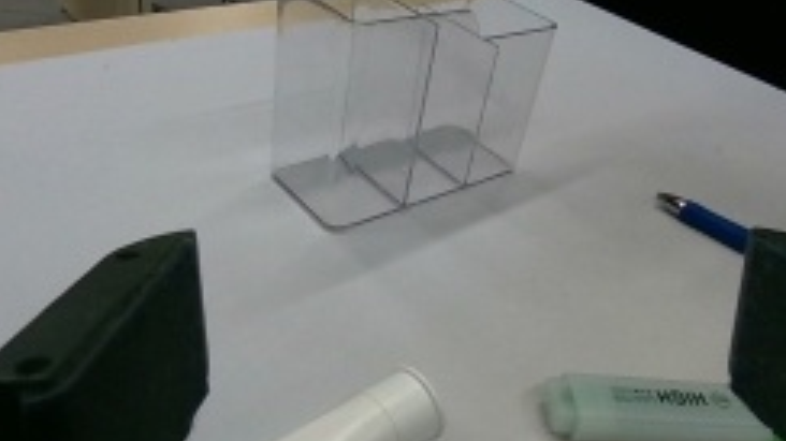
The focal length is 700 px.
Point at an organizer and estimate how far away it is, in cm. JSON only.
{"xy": [413, 53], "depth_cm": 29.0}
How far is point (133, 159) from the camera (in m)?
0.347
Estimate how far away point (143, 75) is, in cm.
41.9
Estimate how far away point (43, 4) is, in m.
2.040
